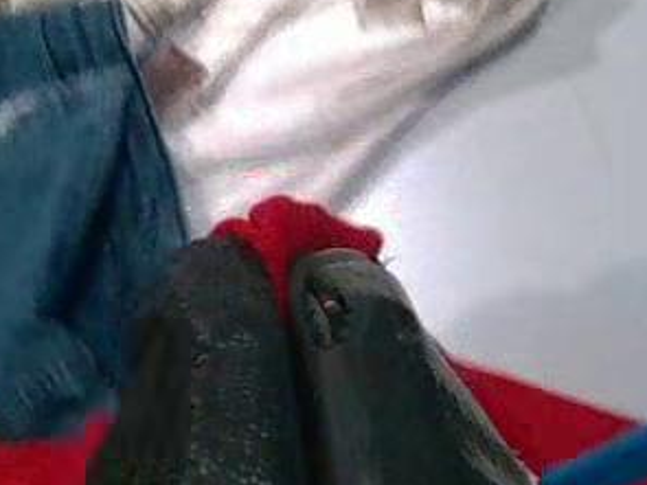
At what distance from the camera does the spot at pixel (134,481) appear? I need it in cm. No need to be exact.
=> 6
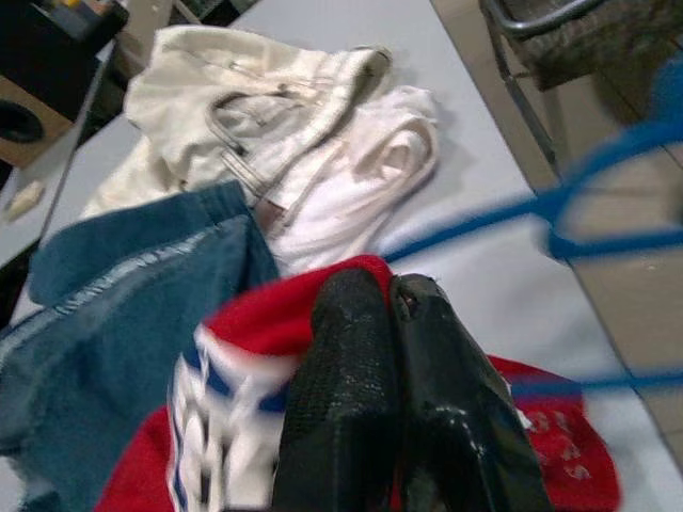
At what distance from the camera does the spot at pixel (608,416) appear? I need it in cm. No need to be exact.
=> 20
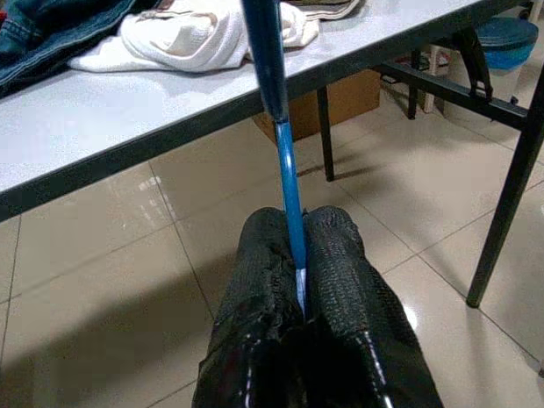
At what distance from the camera does the spot at pixel (205,118) appear? I need it in cm. No need to be exact.
=> 21
